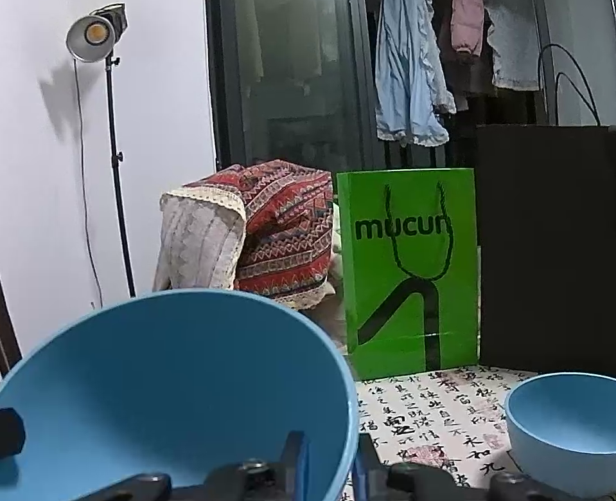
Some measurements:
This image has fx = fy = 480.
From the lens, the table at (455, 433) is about 47.4 cm away.
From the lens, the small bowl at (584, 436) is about 39.8 cm away.
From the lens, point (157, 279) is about 133.7 cm away.
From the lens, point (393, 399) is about 57.6 cm away.
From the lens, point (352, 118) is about 215.9 cm away.
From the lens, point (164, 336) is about 20.2 cm away.
